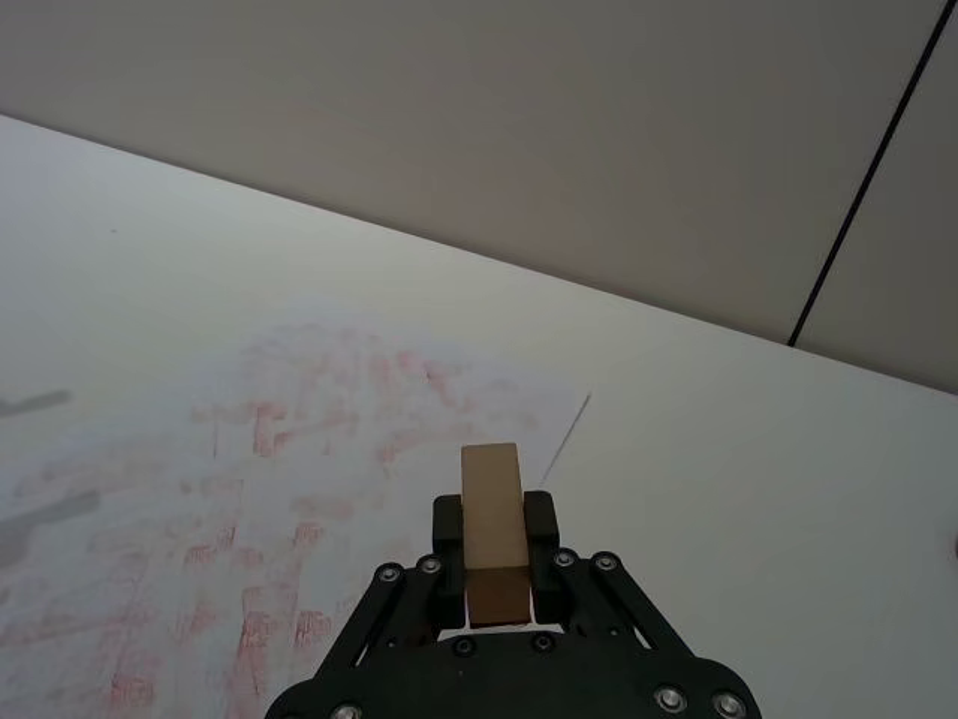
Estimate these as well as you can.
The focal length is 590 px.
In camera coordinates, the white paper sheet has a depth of 0.241 meters.
